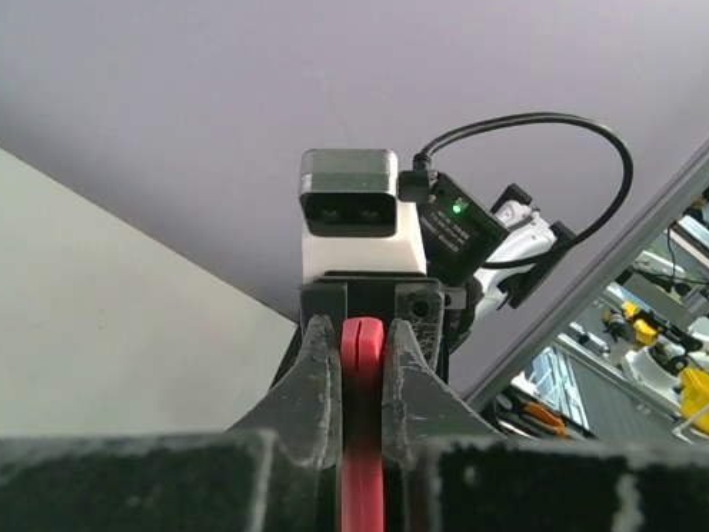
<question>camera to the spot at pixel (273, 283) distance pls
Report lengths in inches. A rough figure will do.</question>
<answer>35 inches.</answer>
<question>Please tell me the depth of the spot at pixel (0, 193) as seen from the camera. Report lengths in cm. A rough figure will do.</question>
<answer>72 centimeters.</answer>
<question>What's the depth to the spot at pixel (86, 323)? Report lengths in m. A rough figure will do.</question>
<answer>0.64 meters.</answer>
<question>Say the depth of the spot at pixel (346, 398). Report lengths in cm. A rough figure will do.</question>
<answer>12 centimeters.</answer>
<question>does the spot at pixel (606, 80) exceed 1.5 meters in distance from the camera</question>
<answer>No.</answer>
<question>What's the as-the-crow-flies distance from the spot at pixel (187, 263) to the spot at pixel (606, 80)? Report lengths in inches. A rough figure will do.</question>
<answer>24 inches.</answer>
